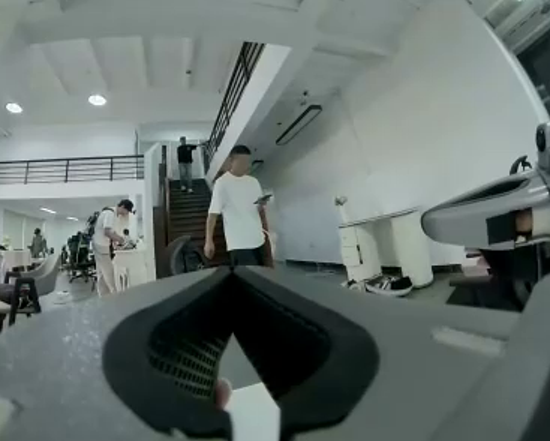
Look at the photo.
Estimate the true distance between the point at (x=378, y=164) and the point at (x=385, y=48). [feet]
~4.5 feet
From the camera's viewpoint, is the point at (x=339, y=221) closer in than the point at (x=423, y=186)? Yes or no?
no
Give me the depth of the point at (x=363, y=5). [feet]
~4.9 feet
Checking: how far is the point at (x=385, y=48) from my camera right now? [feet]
~6.5 feet
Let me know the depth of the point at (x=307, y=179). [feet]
~13.8 feet
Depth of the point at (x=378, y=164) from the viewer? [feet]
~9.2 feet
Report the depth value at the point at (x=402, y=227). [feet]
~7.4 feet
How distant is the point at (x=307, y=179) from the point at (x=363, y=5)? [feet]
~9.7 feet
